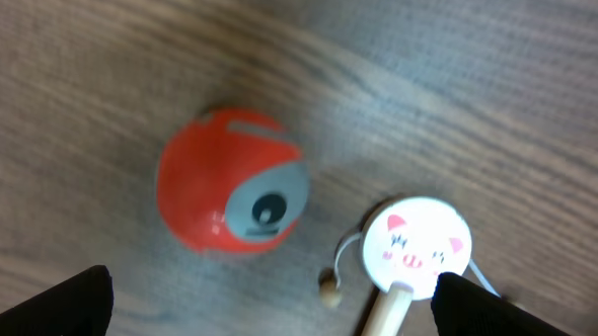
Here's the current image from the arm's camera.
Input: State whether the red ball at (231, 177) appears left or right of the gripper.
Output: left
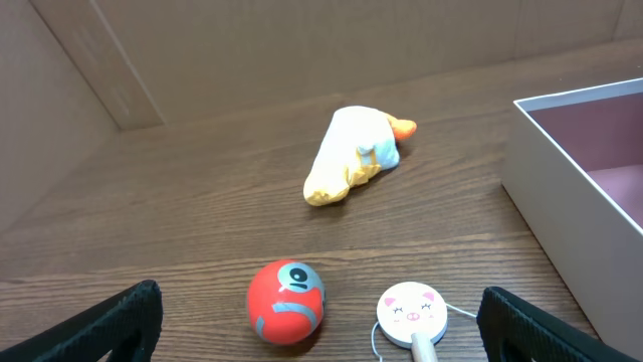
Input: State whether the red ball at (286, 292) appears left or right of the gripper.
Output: left
